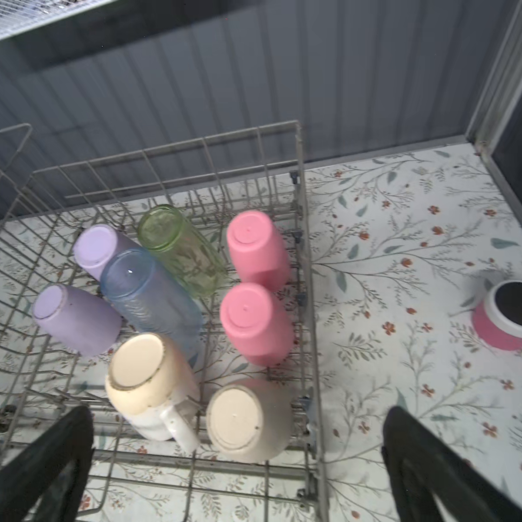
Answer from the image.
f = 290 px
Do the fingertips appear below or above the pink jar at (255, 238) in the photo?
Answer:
below
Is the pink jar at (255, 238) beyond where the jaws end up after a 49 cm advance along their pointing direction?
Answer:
no
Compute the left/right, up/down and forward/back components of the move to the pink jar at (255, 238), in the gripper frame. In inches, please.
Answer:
0.9 in right, then 2.2 in down, then 10.4 in forward
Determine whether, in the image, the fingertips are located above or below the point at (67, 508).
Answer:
above
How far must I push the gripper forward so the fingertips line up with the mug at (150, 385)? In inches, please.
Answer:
about 6.0 in
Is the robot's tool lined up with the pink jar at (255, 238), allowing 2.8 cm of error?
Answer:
no
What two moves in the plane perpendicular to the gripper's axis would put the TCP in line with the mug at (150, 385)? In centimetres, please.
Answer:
8.8 cm left, then 16.1 cm down
